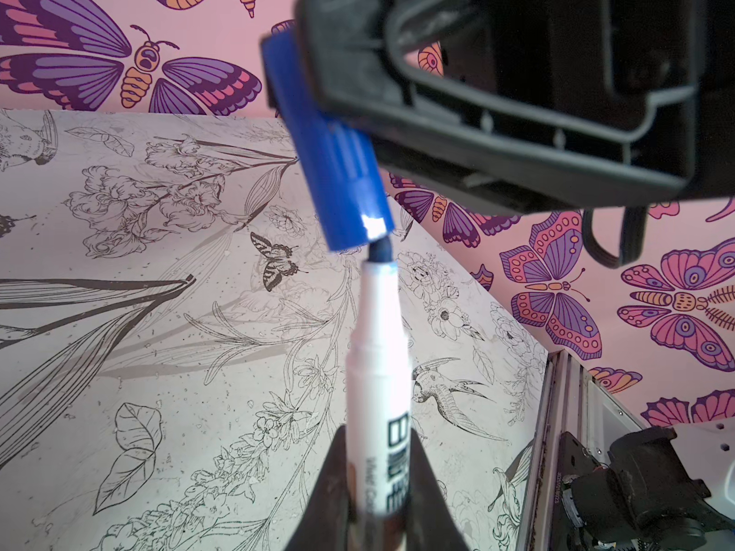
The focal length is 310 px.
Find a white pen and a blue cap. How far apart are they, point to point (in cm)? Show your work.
White pen: pixel (384, 441), depth ~ 6.1 cm
Blue cap: pixel (335, 152), depth ~ 5.3 cm
Offset across the image ~ 5.1 cm
Depth offset = 6.1 - 5.3 = 0.8 cm
Distance = sqrt(offset across the image**2 + depth offset**2) = sqrt(5.1**2 + 0.8**2) = 5.2 cm
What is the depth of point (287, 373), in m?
0.320
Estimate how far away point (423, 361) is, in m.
0.427
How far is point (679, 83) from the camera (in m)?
0.060
